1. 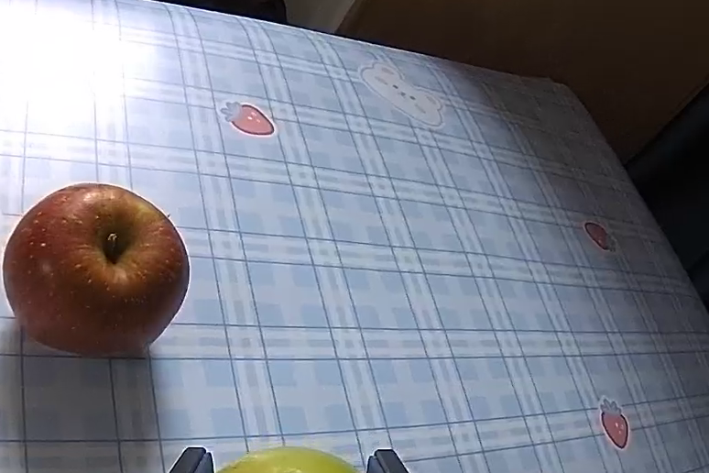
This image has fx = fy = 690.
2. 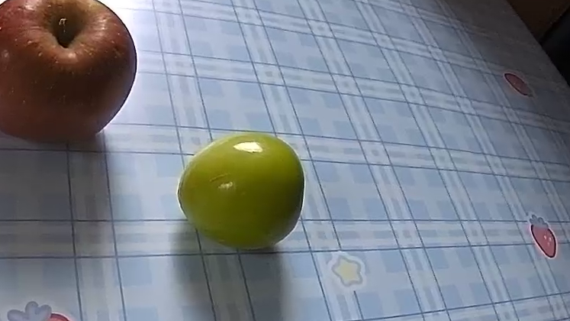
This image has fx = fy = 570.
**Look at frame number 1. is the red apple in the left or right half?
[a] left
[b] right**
a

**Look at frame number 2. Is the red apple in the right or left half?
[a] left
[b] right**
a

